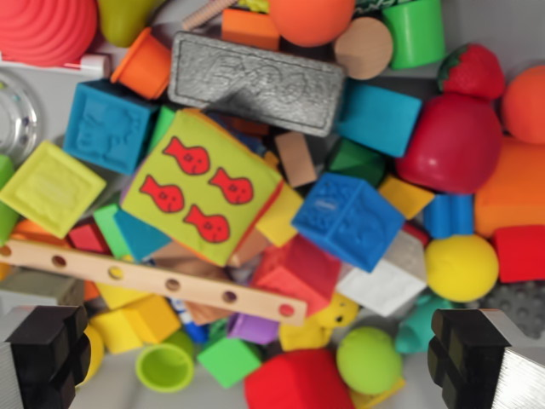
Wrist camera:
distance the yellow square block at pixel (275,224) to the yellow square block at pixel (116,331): 205 mm
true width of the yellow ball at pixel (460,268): 59 mm
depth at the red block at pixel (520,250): 377 mm
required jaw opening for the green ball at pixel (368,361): 55 mm
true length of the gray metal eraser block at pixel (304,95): 126 mm
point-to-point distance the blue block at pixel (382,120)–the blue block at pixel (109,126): 209 mm
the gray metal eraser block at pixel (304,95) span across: 49 mm
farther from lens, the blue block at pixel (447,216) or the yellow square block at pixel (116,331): the yellow square block
